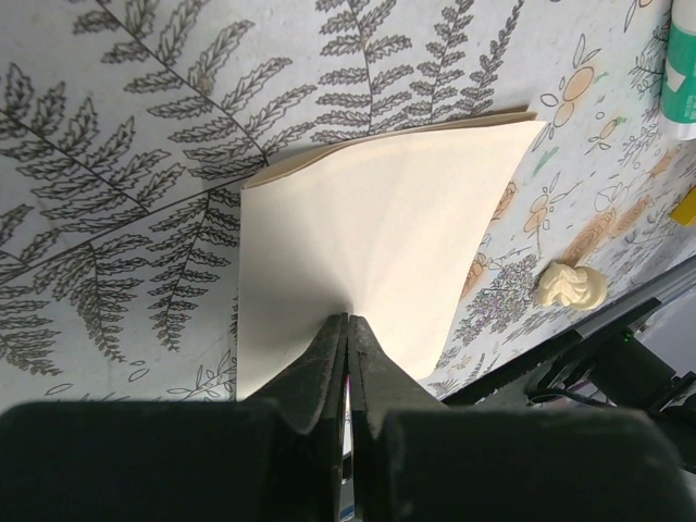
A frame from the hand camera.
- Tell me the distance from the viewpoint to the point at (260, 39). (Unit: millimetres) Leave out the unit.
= 77
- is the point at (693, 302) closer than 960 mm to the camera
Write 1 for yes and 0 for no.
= 1
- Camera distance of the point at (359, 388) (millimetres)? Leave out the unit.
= 87
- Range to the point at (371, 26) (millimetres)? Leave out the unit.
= 88
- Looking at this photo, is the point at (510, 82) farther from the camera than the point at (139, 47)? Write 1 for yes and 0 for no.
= 1
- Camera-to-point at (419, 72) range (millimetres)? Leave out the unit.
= 102
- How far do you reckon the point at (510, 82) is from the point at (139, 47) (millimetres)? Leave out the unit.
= 93
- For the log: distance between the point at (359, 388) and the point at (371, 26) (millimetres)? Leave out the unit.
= 68
